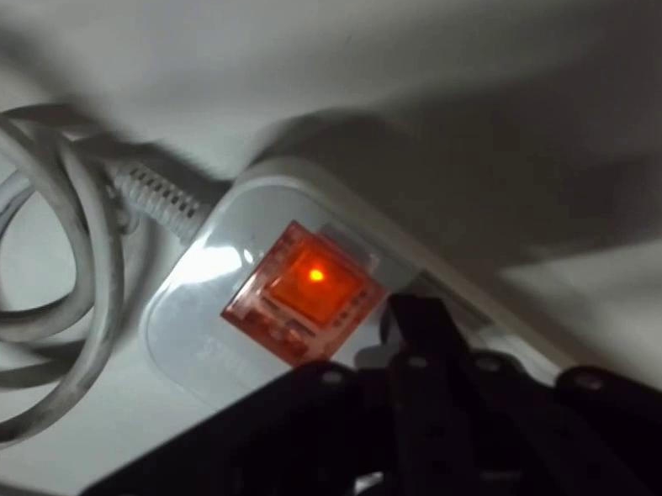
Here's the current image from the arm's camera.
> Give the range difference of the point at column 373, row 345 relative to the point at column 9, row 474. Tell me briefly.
My estimate is -6.6 centimetres.
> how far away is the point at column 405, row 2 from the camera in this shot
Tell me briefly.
Somewhere near 17.7 centimetres.
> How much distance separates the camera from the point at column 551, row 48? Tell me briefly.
I'd say 18.0 centimetres.
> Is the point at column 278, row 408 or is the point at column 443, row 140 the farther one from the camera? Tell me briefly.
The point at column 443, row 140 is the farther one.
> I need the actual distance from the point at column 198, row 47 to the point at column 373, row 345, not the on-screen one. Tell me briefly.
Approximately 10.0 centimetres.
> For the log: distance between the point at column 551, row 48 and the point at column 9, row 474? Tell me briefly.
They're about 23.8 centimetres apart.
